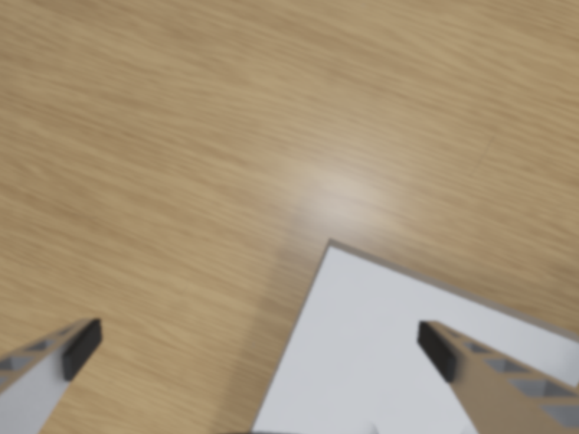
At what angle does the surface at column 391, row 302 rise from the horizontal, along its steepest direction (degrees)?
~0°
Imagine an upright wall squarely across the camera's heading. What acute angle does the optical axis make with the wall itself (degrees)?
~11°
